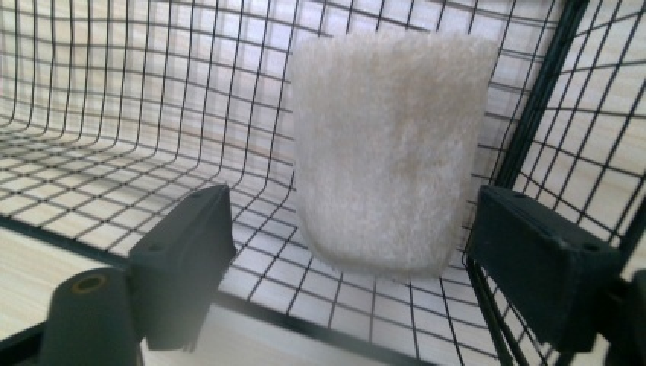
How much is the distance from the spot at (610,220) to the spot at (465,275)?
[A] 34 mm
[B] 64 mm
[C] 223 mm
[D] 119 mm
B
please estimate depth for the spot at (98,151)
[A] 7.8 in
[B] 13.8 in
A
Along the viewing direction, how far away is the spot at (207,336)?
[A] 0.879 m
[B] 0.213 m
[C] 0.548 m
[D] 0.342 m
B
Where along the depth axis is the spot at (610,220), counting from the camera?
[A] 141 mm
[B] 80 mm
A
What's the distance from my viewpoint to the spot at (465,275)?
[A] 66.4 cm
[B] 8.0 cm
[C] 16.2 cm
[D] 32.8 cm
C
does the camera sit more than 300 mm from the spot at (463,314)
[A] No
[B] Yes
A
